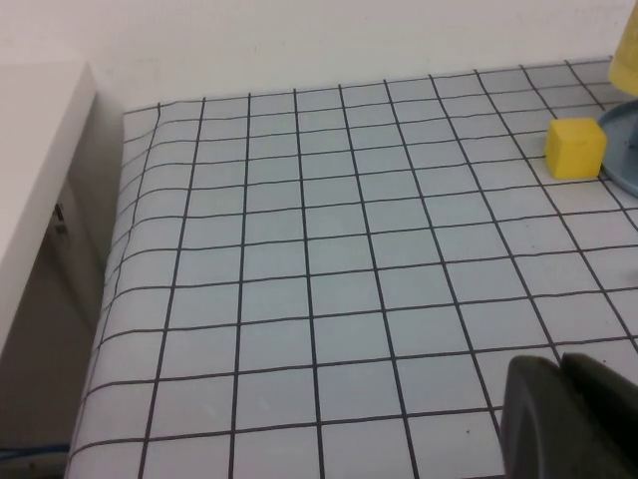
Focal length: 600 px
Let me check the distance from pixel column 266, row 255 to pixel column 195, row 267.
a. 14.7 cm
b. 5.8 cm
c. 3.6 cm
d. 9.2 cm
b
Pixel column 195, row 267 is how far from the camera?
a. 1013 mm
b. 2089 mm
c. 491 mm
c
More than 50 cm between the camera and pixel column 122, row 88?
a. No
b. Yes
b
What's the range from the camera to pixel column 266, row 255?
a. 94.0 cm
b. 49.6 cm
b
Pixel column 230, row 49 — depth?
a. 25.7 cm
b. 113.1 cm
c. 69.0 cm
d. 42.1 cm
c
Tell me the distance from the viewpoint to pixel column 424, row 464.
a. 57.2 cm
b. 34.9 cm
b
